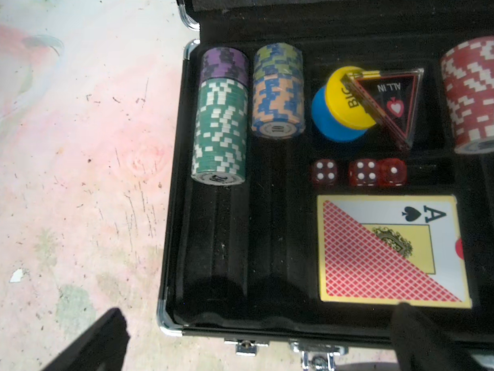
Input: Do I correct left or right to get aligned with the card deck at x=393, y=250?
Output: Right.
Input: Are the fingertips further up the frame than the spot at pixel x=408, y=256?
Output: No.
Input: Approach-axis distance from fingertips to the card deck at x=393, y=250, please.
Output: Around 0.070 metres.
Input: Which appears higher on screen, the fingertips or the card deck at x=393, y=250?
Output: The card deck at x=393, y=250.
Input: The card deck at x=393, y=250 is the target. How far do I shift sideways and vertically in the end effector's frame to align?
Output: 0.089 metres to the right, 0.041 metres down.
